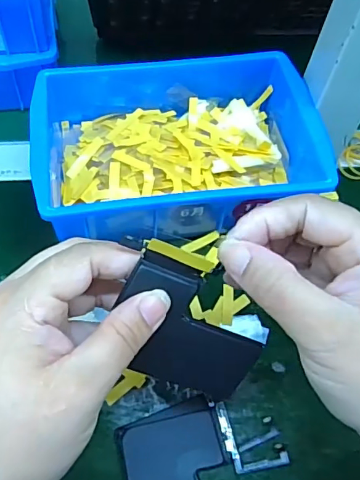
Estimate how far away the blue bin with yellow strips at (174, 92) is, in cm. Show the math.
Edges: (30, 166), (332, 142)
Physical size ≈ 23.2 cm
Apparent size = √((332 − 30)² + (166 − 142)²) = 303 px
Focal length ≈ 460 px
Distance = focal length × physical size ÷ apparent size = 460 × 23.2 ÷ 303 = 35.2 cm
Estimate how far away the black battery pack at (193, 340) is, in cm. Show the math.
Edges: (118, 295), (261, 353)
Physical size ≈ 7.2 cm
Apparent size = √((261 − 118)² + (353 − 295)²) = 154 px
Distance = focal length × physical size ÷ apparent size = 460 × 7.2 ÷ 154 = 21.5 cm
